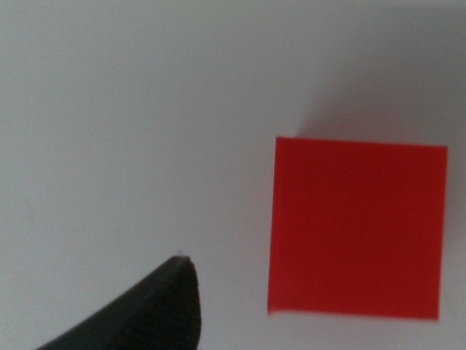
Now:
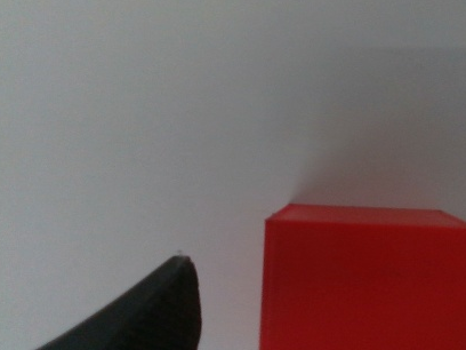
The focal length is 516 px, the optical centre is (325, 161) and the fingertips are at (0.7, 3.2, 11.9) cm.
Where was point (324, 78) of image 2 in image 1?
[326, 32]
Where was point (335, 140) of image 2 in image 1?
[334, 84]
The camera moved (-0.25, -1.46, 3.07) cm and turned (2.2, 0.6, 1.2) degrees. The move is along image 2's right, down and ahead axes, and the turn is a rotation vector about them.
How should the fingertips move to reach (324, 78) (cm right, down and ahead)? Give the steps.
Same point in image 1: (326, 32)
Lens distortion: small
Corrected for the turn = (326, 32) rotated by (-2.2, -0.6, -1.2) degrees = (318, 53)
Disparity in y = 53 - 78 = -25 px
Pixels from centre = 53 - 161 = -108 px
Depth = (focal length * move down - pixels from centre * move ahead) / disparity = (516 * (-1.46) - (-108) * 3.07) / (-25) = (-753.36 - (-331.56)) / (-25) = -421.8 / (-25) = 16.9 cm
Right of the camera = (x - centre x) * depth / focal length = (324 - 325) * 16.9 / 516 = 0.0 cm
Down from the camera = (y - centre y) * depth / focal length = (78 - 161) * 16.9 / 516 = -2.7 cm
From the fingertips = (right, down, depth) - fingertips = (0.0, -2.7, 16.9) - (0.7, 3.2, 11.9) = (-0.7, -5.9, 5.0) cm
Between the fingers? no
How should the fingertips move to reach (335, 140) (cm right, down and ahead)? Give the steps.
Same point in image 1: (334, 84)
Lens distortion: small
Corrected for the turn = (334, 84) rotated by (-2.2, -0.6, -1.2) degrees = (327, 104)
Disparity in y = 104 - 140 = -36 px
Pixels from centre = 104 - 161 = -57 px
Depth = (focal length * move down - pixels from centre * move ahead) / disparity = (516 * (-1.46) - (-57) * 3.07) / (-36) = (-753.36 - (-174.99)) / (-36) = -578.37 / (-36) = 16.1 cm
Right of the camera = (x - centre x) * depth / focal length = (335 - 325) * 16.1 / 516 = 0.3 cm
Down from the camera = (y - centre y) * depth / focal length = (140 - 161) * 16.1 / 516 = -0.7 cm
From the fingertips = (right, down, depth) - fingertips = (0.3, -0.7, 16.1) - (0.7, 3.2, 11.9) = (-0.4, -3.9, 4.2) cm
Between the fingers? no
